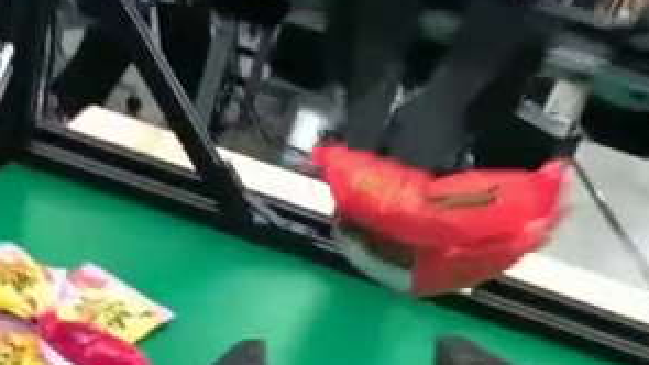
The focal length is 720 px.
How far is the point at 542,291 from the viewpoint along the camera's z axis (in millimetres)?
726

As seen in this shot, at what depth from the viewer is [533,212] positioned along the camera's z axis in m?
0.194

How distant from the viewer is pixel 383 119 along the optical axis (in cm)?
22.8

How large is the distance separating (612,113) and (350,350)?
1.073 feet

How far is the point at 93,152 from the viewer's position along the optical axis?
2.217 feet

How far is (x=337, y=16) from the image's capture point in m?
0.246

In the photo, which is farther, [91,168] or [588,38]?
[91,168]

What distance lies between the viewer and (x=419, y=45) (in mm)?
243

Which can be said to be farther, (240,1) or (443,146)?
(240,1)

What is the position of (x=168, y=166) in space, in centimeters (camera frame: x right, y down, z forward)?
(-15.2, -1.5, 69.4)

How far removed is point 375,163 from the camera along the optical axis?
21.6 cm

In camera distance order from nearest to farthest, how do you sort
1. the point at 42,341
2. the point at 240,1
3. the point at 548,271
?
the point at 240,1 → the point at 42,341 → the point at 548,271

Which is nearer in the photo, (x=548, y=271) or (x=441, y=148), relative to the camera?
(x=441, y=148)

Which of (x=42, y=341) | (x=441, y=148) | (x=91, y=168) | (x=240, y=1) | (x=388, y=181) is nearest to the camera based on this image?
(x=388, y=181)

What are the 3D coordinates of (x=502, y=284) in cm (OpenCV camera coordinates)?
(17.3, 10.1, 70.4)

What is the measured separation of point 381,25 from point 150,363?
1.021 feet

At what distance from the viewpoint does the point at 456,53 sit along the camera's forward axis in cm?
23.3

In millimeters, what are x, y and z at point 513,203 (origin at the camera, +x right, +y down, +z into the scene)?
(50, 6, 194)

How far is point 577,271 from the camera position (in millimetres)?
833

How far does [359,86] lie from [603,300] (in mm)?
634

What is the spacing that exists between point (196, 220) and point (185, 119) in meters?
0.096

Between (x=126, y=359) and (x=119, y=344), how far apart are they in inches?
0.46

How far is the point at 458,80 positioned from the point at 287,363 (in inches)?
12.86
